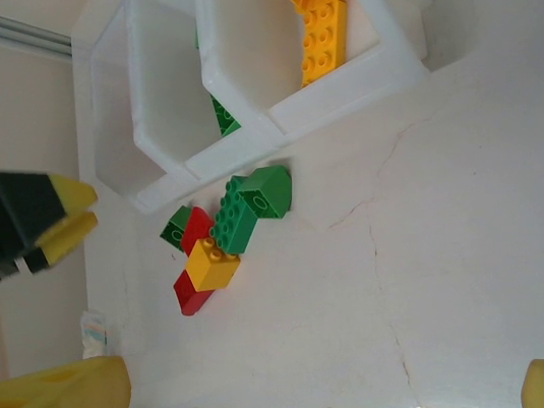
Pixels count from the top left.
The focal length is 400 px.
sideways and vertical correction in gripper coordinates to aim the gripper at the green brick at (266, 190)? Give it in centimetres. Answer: The sideways and vertical offset from the gripper's axis to the green brick at (266, 190) is 4.4 centimetres to the left and 3.4 centimetres down.
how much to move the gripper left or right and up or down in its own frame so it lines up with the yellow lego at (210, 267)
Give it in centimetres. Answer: Shift 10.0 centimetres to the left and 11.3 centimetres down.
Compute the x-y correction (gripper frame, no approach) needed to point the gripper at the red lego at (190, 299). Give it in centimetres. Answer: The in-plane displacement from the gripper axis to the red lego at (190, 299) amounts to 13.3 centimetres to the left and 16.5 centimetres down.
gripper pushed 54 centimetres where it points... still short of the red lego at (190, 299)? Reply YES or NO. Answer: NO.
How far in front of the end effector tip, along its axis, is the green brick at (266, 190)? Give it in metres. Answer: Roughly 0.215 metres.
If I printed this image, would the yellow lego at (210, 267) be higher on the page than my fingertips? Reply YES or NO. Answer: YES.
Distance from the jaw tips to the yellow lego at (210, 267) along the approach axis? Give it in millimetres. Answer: Approximately 233 millimetres.
